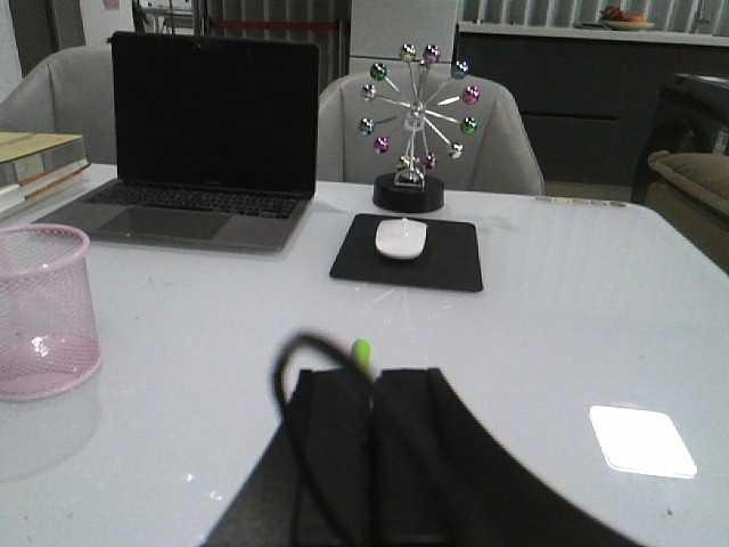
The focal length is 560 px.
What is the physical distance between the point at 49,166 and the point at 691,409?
2.618 feet

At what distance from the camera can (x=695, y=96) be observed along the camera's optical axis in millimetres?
1893

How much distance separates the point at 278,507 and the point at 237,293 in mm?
496

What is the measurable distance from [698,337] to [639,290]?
0.09 m

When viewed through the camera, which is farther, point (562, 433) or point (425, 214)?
point (425, 214)

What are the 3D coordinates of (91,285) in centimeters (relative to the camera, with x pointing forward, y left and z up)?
(55.7, 26.6, -2.5)

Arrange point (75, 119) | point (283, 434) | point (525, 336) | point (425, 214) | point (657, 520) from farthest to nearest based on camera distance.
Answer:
point (75, 119)
point (425, 214)
point (525, 336)
point (657, 520)
point (283, 434)

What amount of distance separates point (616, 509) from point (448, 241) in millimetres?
411

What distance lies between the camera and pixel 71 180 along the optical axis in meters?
0.84

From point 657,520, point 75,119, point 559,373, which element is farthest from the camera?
point 75,119

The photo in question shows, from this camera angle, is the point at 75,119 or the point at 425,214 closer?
the point at 425,214

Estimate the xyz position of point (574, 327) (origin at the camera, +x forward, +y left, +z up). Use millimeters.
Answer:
(528, -200, -63)

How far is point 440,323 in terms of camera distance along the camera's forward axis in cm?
52.3

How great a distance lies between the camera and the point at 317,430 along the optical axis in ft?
0.32

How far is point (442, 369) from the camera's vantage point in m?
0.46

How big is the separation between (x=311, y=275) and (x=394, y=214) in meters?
0.23

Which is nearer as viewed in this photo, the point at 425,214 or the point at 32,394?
the point at 32,394

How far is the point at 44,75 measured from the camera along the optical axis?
1.17 metres

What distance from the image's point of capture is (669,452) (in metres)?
0.38

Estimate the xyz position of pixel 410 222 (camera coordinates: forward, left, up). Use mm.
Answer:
(694, -62, 47)

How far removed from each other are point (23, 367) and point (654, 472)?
1.400 feet

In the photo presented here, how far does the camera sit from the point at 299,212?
752mm

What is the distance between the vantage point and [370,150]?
1.07 metres
